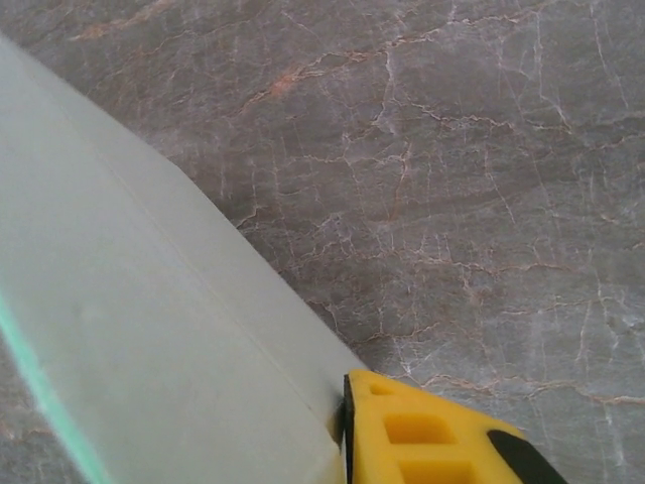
depth of pixel (278, 143) (m): 0.22
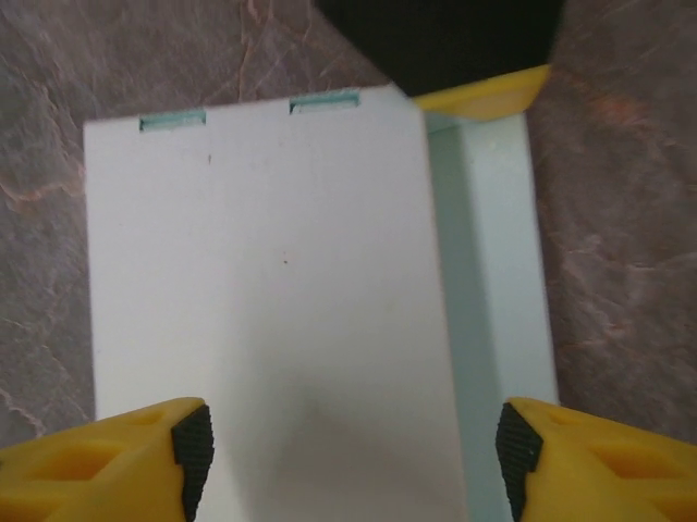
depth of pixel (163, 181) (m): 0.12
